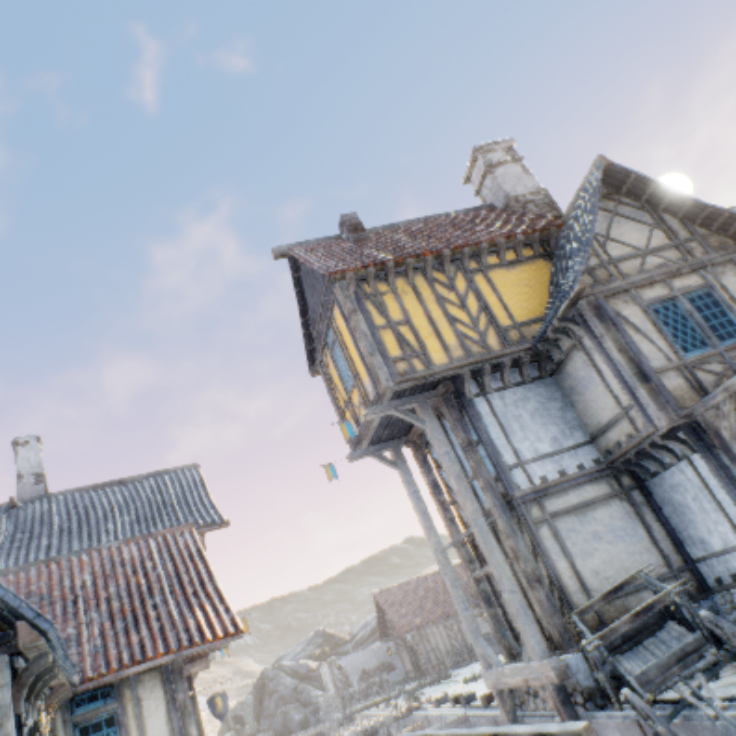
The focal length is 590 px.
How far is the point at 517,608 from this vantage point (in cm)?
1212

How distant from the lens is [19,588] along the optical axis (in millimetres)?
12033

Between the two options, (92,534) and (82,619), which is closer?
(82,619)

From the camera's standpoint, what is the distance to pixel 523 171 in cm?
1936

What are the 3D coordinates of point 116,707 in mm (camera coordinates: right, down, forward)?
(-4565, 6108, 10330)

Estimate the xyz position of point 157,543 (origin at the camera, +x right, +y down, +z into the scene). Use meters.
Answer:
(-5.09, 4.20, 13.80)

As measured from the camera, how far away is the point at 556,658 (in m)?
11.5

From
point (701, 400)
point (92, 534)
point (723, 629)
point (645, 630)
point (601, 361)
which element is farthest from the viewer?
point (92, 534)

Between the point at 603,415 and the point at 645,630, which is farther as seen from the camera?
the point at 603,415

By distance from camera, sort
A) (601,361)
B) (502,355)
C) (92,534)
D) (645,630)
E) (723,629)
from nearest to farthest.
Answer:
1. (723,629)
2. (645,630)
3. (601,361)
4. (502,355)
5. (92,534)

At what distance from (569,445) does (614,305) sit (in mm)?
3222

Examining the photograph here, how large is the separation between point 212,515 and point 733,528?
13196mm

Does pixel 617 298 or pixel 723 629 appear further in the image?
pixel 617 298

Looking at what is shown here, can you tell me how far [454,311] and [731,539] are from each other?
7042 mm

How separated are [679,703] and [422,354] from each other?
761cm

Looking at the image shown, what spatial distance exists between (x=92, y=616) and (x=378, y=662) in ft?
120

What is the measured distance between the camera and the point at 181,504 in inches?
738

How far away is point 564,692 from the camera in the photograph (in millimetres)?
11530

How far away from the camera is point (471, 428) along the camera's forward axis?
14.0 m

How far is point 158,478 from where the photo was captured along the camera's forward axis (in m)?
20.0

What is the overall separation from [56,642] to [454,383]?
986 centimetres

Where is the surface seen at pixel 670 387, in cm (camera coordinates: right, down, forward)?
(577, 36, 1230)

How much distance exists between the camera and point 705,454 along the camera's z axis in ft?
39.2
